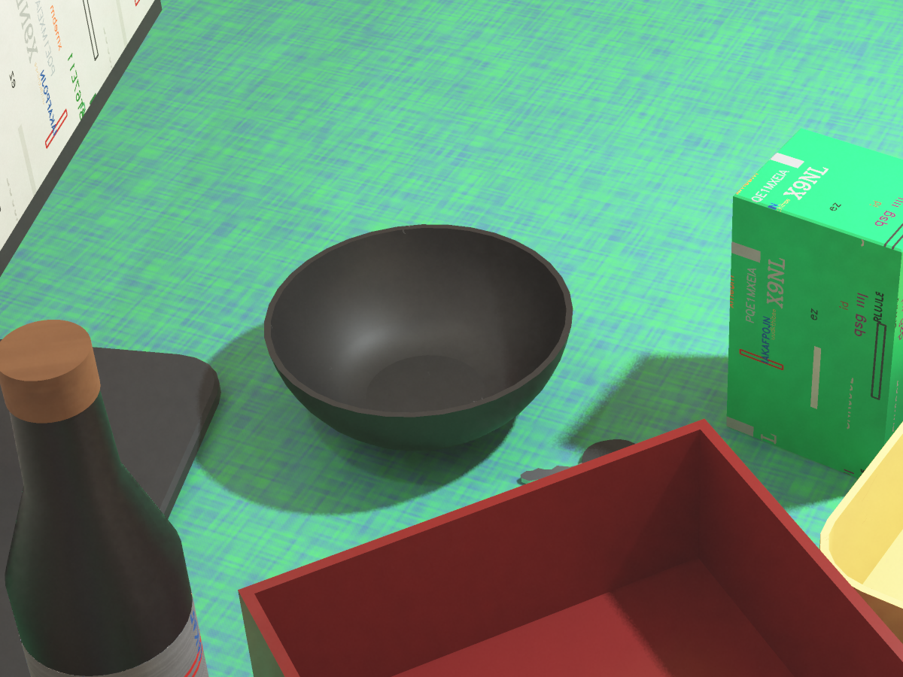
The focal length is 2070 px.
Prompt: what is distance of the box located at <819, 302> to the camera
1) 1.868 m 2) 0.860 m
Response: 2)

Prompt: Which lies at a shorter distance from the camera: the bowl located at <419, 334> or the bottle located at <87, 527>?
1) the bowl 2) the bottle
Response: 2)

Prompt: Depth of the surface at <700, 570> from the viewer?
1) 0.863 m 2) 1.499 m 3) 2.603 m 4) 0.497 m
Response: 1)

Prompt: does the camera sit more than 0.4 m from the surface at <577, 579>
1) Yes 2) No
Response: 1)

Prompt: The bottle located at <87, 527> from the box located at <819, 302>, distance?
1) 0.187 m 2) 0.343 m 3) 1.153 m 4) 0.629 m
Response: 2)

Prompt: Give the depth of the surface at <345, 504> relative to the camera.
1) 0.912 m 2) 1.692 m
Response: 1)

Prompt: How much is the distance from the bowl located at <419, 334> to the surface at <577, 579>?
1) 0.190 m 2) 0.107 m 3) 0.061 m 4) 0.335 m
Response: 1)

